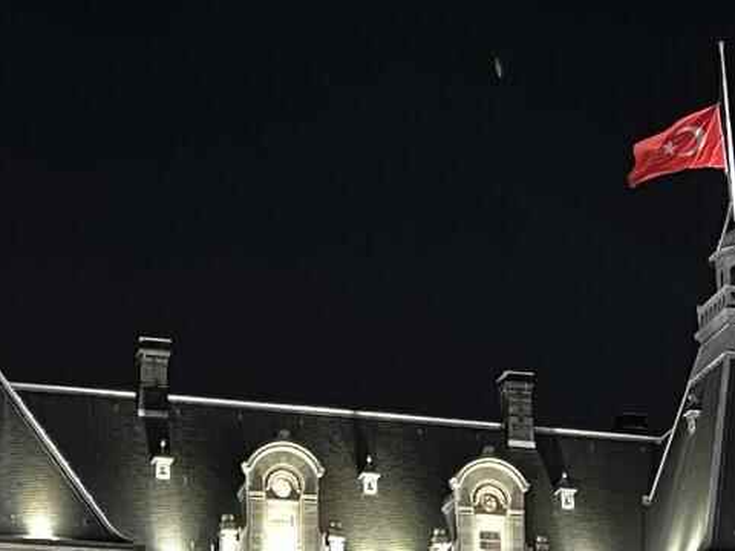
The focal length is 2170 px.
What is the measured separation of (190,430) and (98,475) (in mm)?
4436

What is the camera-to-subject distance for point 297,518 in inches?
2972

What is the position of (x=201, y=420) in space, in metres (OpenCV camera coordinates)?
(-6.09, 5.31, 79.73)

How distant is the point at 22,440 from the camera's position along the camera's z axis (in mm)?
74263

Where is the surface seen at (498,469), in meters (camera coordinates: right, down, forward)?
(4.74, 7.01, 78.50)

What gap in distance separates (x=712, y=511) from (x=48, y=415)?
78.3ft

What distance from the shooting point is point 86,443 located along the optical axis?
7730 centimetres

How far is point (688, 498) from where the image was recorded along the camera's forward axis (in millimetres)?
79257

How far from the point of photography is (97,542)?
2811 inches

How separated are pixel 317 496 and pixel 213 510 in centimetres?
368

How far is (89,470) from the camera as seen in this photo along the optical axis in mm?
76168

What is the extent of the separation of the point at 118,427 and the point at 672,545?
67.5ft

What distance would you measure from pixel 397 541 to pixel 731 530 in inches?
468

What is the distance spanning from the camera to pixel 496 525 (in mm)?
77997

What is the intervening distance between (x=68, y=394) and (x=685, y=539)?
22888 mm

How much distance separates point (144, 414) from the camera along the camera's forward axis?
7889 centimetres

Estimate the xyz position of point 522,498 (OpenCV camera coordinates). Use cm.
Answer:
(568, 815, 7929)

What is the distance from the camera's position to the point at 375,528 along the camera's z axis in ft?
256
